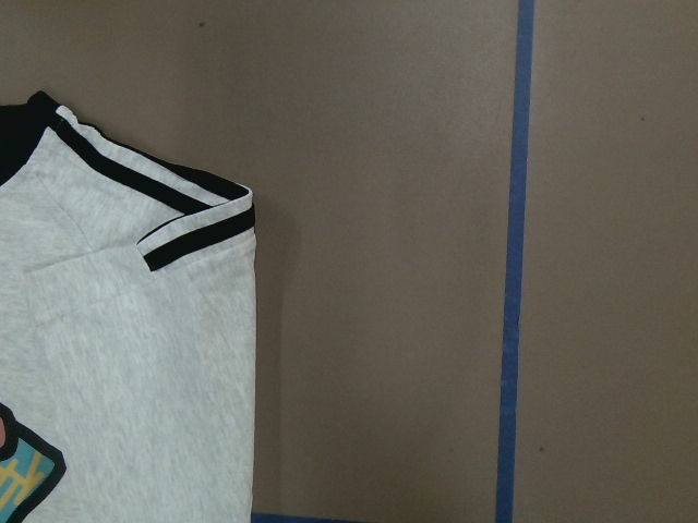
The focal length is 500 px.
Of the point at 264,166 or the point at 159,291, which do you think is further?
the point at 264,166

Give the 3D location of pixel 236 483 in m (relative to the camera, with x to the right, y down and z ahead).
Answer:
(-0.068, 0.133, 0.300)

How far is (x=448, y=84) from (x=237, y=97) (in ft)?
0.46

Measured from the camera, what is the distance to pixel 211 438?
0.999 ft

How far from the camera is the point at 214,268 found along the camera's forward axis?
30.1 cm

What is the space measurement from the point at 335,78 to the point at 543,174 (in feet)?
0.49

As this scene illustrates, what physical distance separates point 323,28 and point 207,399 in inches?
9.84

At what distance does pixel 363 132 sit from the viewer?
329 millimetres

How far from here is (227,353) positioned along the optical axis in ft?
1.00

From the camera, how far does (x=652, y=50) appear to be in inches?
12.62

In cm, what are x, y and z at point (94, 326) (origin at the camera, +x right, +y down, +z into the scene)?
(-16.5, 4.3, 32.5)

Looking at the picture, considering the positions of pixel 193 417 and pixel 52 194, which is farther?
pixel 52 194

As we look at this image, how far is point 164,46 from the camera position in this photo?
0.34m

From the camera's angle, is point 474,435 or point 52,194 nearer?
point 474,435

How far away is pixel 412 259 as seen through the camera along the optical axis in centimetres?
32.0

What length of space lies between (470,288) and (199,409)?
0.18 meters

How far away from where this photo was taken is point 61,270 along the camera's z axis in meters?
0.33

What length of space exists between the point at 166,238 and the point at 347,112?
14.0 centimetres

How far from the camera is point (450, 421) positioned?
1.021ft

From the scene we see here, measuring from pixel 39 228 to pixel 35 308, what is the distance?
5.4 cm

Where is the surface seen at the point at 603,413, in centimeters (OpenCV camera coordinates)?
(15.4, 9.3, 30.6)
